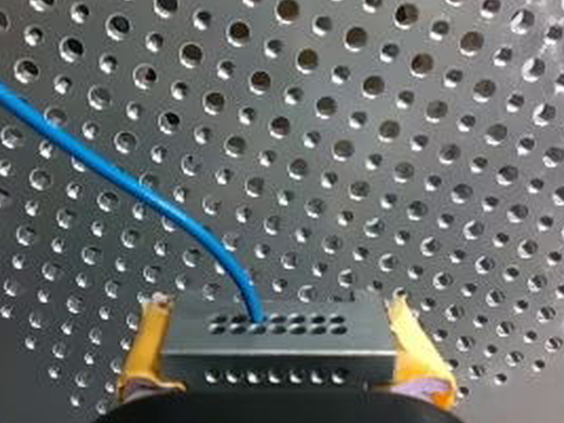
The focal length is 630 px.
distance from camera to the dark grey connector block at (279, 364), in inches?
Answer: The dark grey connector block at (279, 364) is at a depth of 4.2 inches.
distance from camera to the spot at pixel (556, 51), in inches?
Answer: The spot at pixel (556, 51) is at a depth of 10.1 inches.
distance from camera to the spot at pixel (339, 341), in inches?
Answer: The spot at pixel (339, 341) is at a depth of 4.3 inches.
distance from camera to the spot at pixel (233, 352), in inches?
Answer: The spot at pixel (233, 352) is at a depth of 4.2 inches.
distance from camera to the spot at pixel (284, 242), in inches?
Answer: The spot at pixel (284, 242) is at a depth of 11.2 inches.
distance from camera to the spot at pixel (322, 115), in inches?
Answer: The spot at pixel (322, 115) is at a depth of 10.3 inches.
